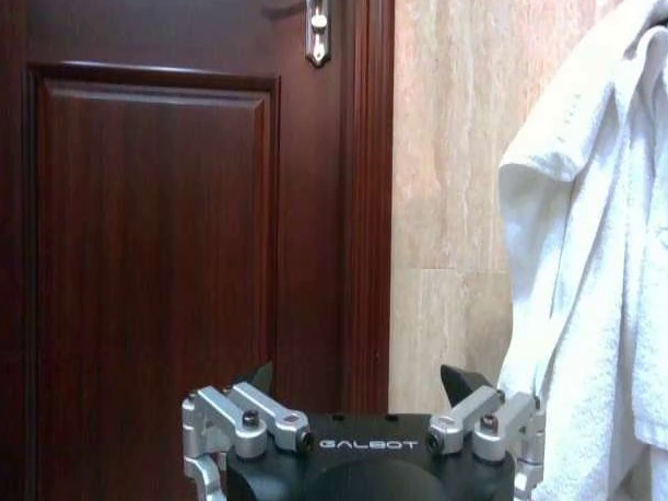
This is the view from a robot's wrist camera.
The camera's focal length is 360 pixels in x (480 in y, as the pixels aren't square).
The camera is separated from point (415, 95) by 59.0 centimetres.
From where the picture was taken, point (441, 357) is about 59.1 centimetres away.
The estimated depth of point (566, 10) from the camera is 61.1 centimetres.
From the viewpoint of this photo, point (493, 279) is 59.9 centimetres away.
The vector from point (98, 232) to point (415, 95) has a length of 58.9 centimetres.
Along the camera's viewing axis, point (98, 232) is 64.8 centimetres out.
